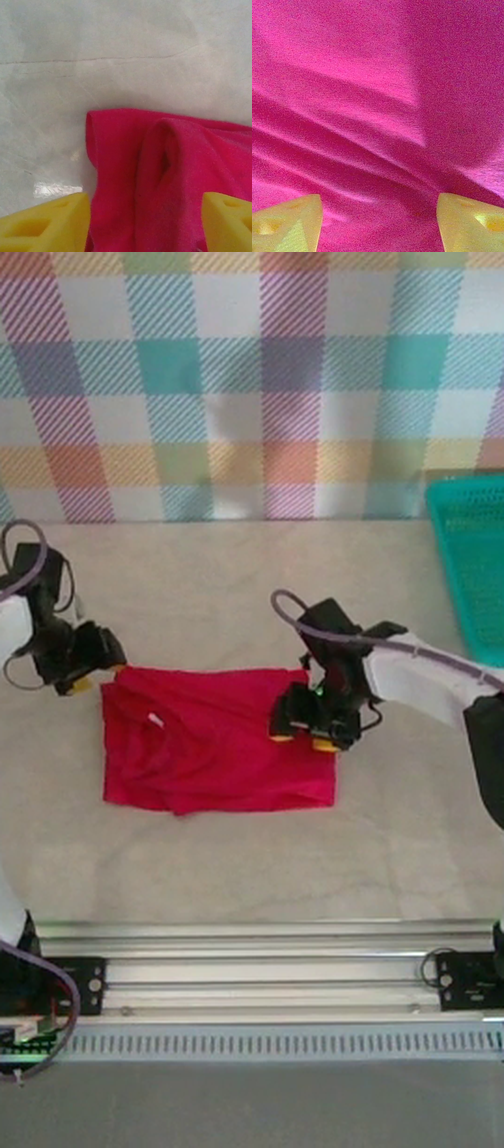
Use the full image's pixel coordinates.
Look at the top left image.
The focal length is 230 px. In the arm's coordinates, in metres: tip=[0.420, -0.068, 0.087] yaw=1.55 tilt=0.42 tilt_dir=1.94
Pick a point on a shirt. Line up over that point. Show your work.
Shirt: pixel (251, 165)
Going straight down, the gripper lands at: (111, 151)
Offset right in the picture: about 0.112 m
Offset up in the picture: about -0.029 m
Picture right, in the arm's axes = (cos(yaw), sin(yaw)) = (cos(1.55), sin(1.55)) = (0.021, 1.000)
Picture up, in the arm's axes = (-sin(yaw), cos(yaw)) = (-1.000, 0.021)
Move = offset right * picture right + offset up * picture up = 0.112 * (0.021, 1.000) + (-0.029) * (-1.000, 0.021) = (0.031, 0.111) m
New position = tip + move = (0.420, -0.068) + (0.031, 0.111) = (0.451, 0.043) m
Length of the move = sqrt(0.031^2 + 0.111^2) = 0.115 m
Lined up before moving (within 0.02 m)? 0.115 >= 0.02, so no
